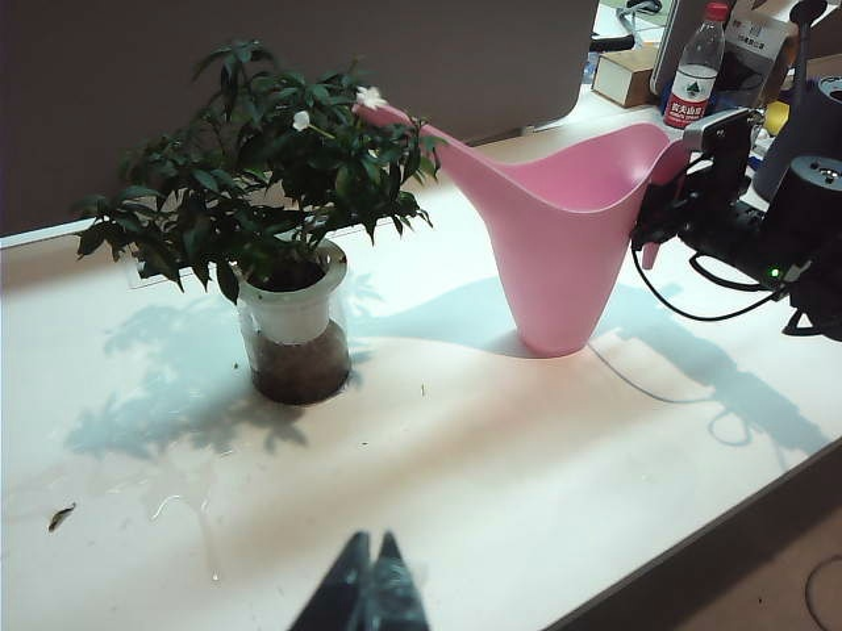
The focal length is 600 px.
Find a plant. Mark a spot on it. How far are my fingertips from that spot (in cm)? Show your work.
Where the fingertips would meet: pixel (373, 556), depth ≈ 9.5 cm
Plant: pixel (272, 132), depth ≈ 41.2 cm
Forward = object depth − fingertip depth = 41.2 − 9.5 = 31.7 cm
Right of the fingertips ≈ -10.0 cm
Down from the fingertips ≈ -16.5 cm
Total distance = √(forward² + right² + down²) = √(31.7² + (-10.0)² + (-16.5)²) = 37.1 cm
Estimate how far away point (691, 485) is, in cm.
55.1
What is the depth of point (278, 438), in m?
0.569
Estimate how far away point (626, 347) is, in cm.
68.8
